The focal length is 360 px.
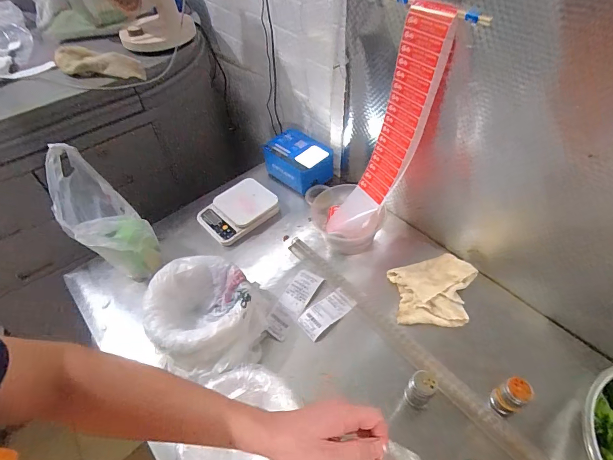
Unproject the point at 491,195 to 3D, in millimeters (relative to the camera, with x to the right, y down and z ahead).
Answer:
(358, -66, 702)

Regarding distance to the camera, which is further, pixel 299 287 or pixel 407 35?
pixel 299 287

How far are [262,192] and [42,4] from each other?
76.1 centimetres

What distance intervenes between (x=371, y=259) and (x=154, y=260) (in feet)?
1.59

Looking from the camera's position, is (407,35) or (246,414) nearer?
(246,414)

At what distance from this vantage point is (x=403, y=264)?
815mm

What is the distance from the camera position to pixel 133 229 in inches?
27.66

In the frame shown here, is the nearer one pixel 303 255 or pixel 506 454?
pixel 506 454

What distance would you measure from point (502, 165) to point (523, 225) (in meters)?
0.12

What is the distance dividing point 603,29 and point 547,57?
0.219ft

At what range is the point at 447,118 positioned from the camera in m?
0.65

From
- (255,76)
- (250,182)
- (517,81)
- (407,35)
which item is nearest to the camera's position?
(517,81)

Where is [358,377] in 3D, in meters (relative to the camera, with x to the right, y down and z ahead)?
(0.096, 0.272, 0.667)

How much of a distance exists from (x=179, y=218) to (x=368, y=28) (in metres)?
0.61

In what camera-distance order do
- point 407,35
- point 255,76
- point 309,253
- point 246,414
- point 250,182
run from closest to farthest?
1. point 246,414
2. point 407,35
3. point 309,253
4. point 250,182
5. point 255,76

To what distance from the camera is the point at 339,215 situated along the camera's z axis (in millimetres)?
838

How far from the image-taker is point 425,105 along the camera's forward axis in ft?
2.06

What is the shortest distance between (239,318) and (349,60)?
1.833 ft

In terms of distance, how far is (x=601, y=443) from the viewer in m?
0.54

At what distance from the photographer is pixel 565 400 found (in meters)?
0.68

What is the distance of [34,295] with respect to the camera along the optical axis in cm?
93.8

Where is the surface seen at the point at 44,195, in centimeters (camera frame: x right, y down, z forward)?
(-60.5, -7.9, 83.7)

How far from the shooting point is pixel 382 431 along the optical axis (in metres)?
0.41
